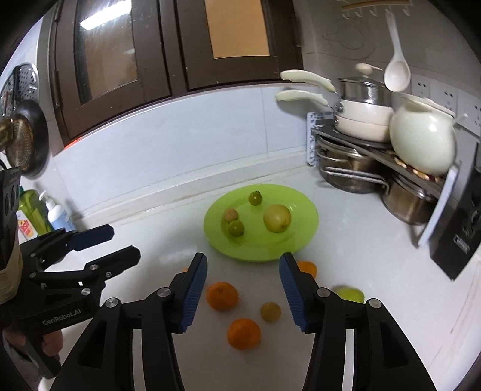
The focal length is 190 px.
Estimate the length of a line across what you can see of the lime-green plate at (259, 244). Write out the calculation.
Real span ≈ 21.8 cm
Edge pixels: (203, 223), (318, 223)
Span in pixels = 318 − 203 = 115 px
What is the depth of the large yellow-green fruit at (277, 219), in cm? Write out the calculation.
Real span ≈ 5.0 cm
Edge pixels: (277, 204), (277, 232)
Span in pixels = 232 − 204 = 28 px
Depth = focal length × real span / span in pixels = 190 × 5.0 / 28 = 33.9 cm
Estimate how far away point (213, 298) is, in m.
0.215
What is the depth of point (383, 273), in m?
0.223
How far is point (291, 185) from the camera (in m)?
0.465
